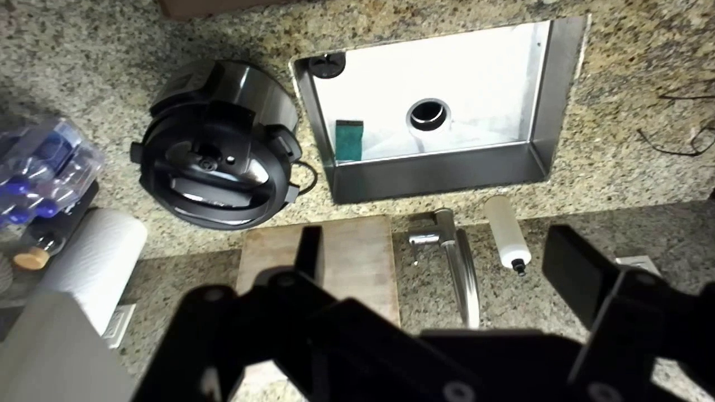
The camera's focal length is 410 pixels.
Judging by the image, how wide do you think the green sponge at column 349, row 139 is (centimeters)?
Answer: roughly 6.4 cm
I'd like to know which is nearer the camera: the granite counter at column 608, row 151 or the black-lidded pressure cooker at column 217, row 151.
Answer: That would be the black-lidded pressure cooker.
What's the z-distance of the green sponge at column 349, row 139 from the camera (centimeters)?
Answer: Around 96.9 cm.
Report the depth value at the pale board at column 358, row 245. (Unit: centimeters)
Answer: Estimated at 97.5 cm.
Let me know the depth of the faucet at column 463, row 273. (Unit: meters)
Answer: I'd say 0.852 m.
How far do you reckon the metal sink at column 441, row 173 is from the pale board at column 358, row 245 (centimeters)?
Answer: Somewhere around 26.4 cm.
